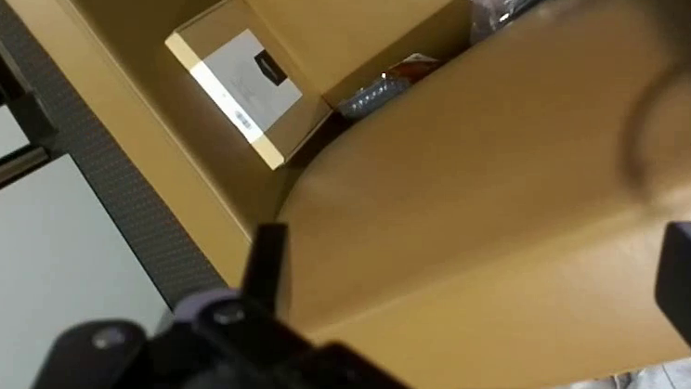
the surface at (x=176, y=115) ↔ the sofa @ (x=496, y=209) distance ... 19in
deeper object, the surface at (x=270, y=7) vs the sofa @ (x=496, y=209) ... the surface at (x=270, y=7)
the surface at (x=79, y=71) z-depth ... 35in
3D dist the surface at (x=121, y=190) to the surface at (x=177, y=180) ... 50in
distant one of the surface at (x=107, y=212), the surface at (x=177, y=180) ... the surface at (x=107, y=212)
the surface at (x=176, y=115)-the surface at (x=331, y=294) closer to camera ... the surface at (x=331, y=294)
